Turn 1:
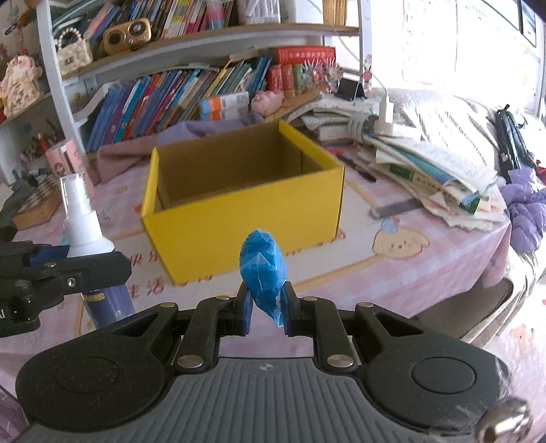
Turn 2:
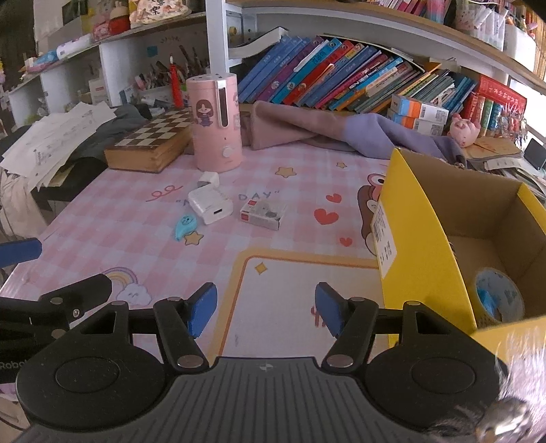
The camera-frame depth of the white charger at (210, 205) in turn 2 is 0.324 meters.
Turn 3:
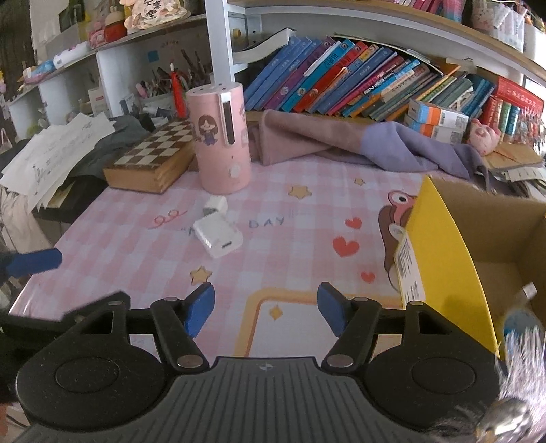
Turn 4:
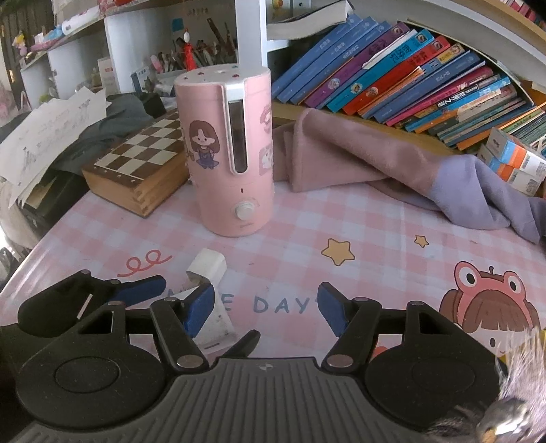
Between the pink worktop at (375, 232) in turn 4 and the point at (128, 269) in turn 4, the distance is 0.280 meters.
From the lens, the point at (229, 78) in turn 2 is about 0.338 meters away.
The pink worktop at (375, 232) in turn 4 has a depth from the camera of 0.275 meters.
